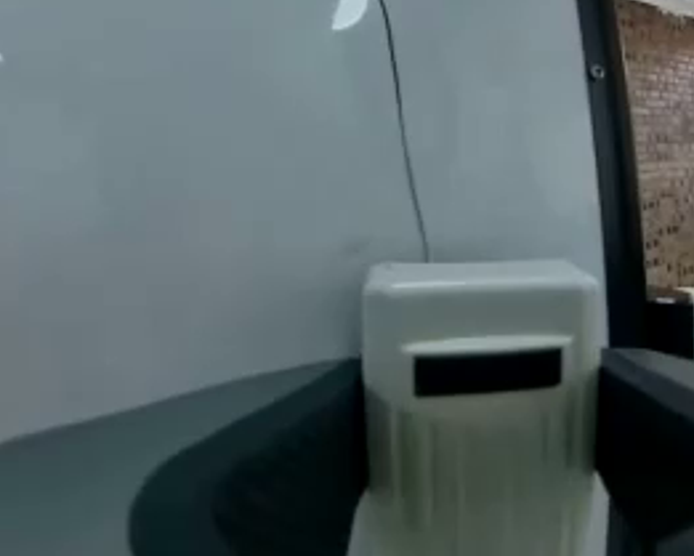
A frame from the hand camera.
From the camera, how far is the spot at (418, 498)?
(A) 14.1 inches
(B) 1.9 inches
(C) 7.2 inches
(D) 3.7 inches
D

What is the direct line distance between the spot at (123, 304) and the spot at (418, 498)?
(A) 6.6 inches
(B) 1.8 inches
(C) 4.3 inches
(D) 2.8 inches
C

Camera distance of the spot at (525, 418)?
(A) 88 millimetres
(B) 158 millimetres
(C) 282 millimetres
A

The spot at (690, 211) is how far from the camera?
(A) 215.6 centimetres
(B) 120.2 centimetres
A

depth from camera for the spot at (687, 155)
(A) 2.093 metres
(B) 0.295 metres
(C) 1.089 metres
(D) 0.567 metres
A

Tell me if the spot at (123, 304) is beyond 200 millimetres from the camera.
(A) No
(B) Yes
A

